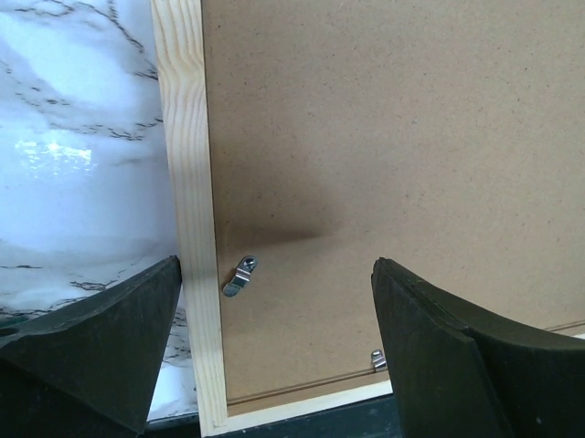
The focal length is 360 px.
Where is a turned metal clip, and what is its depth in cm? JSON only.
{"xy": [239, 276], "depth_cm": 16.8}
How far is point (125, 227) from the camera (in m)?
0.151
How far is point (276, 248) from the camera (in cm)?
16.8
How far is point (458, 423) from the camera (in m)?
0.077
